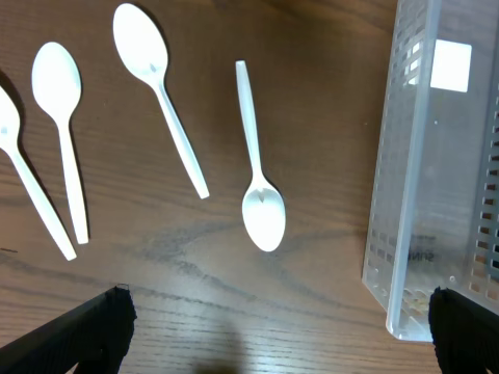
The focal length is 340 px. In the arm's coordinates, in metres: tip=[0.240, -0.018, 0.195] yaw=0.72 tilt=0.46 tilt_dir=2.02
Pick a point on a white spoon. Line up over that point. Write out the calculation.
White spoon: at (262, 198)
Spot straight below the gripper: (246, 223)
Offset right in the image ≈ 0.013 m
Offset up in the image ≈ 0.021 m
Image right, in the arm's axes = (cos(yaw), sin(yaw)) = (cos(0.72), sin(0.72)) = (0.752, 0.659)
Image up, in the arm's axes = (-sin(yaw), cos(yaw)) = (-0.659, 0.752)
Move = offset right × image right + offset up × image up = 0.013 × (0.752, 0.659) + 0.021 × (-0.659, 0.752) = (-0.004, 0.024) m
Goal = tip + move = (0.240, -0.018) + (-0.004, 0.024) = (0.236, 0.006) m
Length of the move = √((-0.004)² + 0.024²) = 0.024 m
Lined up to begin with (within 0.02 m)? 0.024 ≥ 0.02, so no
